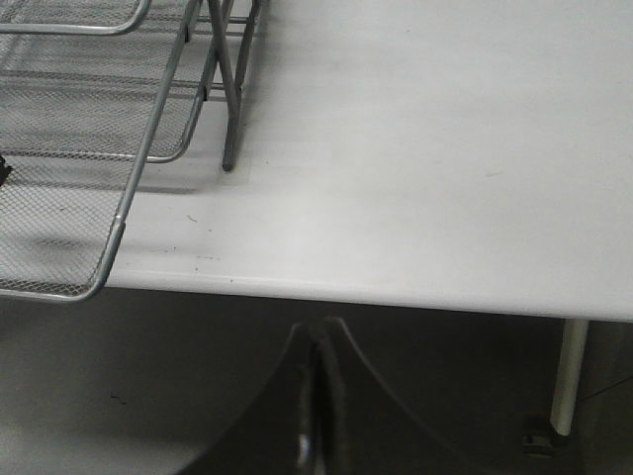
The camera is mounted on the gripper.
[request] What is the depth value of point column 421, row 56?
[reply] Approx. 0.524 m
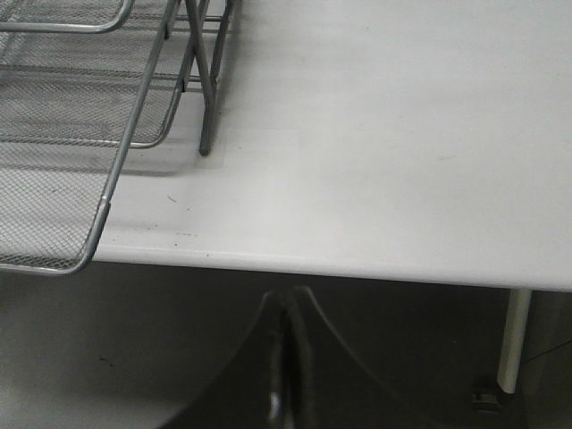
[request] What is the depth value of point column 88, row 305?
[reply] Approx. 1.054 m
